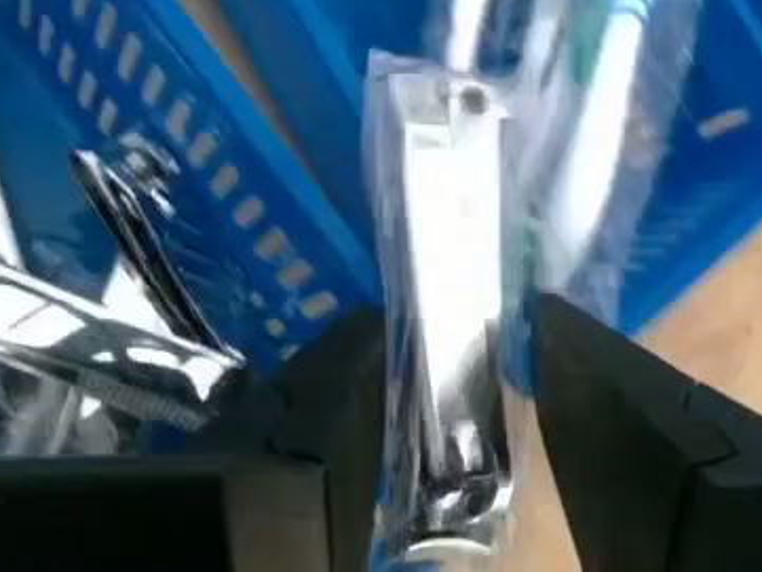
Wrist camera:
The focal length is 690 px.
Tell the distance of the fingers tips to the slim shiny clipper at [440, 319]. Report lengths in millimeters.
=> about 4 mm
